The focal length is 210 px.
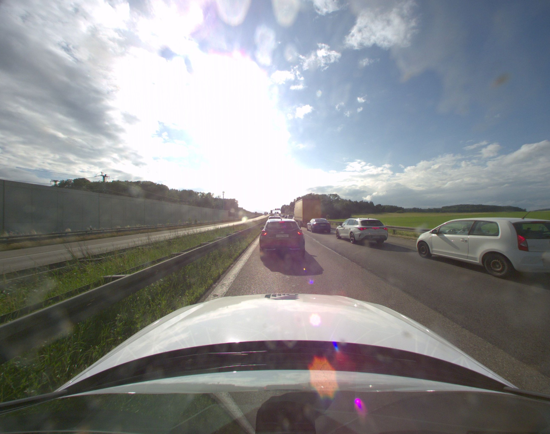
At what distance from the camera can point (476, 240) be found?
5.55 m

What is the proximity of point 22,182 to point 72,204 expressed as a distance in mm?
5264

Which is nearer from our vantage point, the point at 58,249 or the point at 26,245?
the point at 58,249

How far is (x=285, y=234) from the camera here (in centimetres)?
755

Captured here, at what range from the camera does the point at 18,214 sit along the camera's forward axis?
65.2 ft

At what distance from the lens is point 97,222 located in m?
28.7

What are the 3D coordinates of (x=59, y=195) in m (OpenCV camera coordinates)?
(-25.34, -2.31, 23.77)

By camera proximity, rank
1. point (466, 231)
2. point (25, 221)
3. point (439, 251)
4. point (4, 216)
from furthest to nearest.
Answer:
point (25, 221) > point (4, 216) > point (439, 251) > point (466, 231)

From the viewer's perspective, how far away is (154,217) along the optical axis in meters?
42.2

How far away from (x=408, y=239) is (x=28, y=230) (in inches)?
1355

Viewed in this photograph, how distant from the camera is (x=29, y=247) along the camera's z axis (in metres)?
15.3

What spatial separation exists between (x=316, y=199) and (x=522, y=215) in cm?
2347

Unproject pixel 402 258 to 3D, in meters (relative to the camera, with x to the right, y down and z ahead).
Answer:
(4.33, 1.48, 7.20)

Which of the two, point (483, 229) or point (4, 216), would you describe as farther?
point (4, 216)

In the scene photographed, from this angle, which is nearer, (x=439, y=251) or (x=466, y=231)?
(x=466, y=231)

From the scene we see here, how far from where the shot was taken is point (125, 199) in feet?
113

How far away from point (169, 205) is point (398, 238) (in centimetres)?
4855

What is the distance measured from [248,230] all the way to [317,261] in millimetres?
9610

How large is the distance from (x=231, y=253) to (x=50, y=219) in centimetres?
2797

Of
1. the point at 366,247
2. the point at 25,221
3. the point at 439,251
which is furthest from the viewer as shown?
the point at 25,221

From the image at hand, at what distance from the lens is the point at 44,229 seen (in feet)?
72.6

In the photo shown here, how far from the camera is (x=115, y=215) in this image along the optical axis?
31.9 m

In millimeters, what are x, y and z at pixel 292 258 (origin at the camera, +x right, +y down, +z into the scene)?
(514, 1539, 7561)
